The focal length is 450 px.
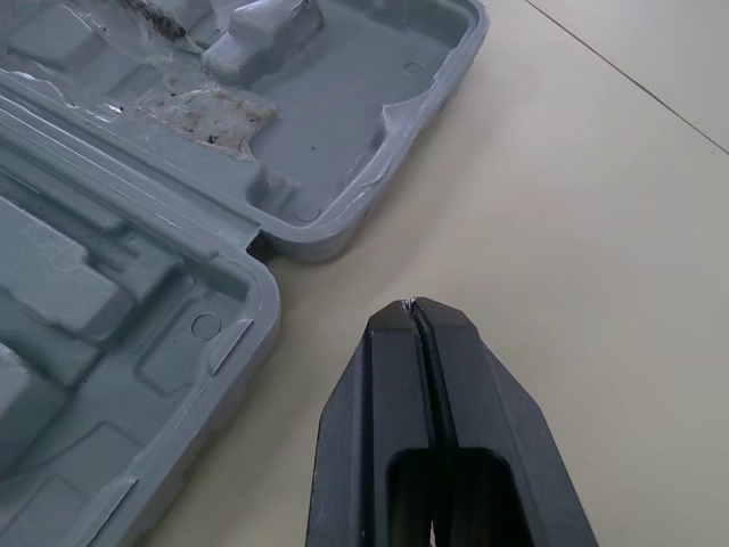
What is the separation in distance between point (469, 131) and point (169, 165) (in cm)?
10.0

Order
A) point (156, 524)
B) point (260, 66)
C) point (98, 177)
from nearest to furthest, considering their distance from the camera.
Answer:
point (156, 524)
point (98, 177)
point (260, 66)

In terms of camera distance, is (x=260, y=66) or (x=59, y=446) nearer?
(x=59, y=446)

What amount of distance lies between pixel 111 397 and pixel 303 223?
0.070m

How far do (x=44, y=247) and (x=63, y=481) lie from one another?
6.0cm

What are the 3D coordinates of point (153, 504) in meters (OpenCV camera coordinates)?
(-0.046, 0.049, 0.094)

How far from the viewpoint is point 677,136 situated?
16.6cm

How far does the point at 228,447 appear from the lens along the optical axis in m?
0.111

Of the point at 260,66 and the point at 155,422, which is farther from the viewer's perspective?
the point at 260,66

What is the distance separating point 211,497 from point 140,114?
116mm

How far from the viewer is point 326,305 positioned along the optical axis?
0.128m

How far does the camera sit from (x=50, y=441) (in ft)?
0.353

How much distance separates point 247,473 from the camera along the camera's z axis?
0.108 metres

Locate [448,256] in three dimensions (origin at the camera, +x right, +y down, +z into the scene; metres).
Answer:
(0.025, -0.005, 0.137)

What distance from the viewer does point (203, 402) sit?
0.322ft

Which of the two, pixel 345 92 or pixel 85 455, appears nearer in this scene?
pixel 85 455

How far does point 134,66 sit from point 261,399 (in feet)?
0.418

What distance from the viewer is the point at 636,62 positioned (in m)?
0.183

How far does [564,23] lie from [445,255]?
0.130 meters

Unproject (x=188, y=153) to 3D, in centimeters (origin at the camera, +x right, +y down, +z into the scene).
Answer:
(-5.3, -3.6, 13.3)

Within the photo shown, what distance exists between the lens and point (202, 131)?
14.5 centimetres

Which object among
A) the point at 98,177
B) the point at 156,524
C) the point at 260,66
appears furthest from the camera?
the point at 260,66

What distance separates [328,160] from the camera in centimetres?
14.9
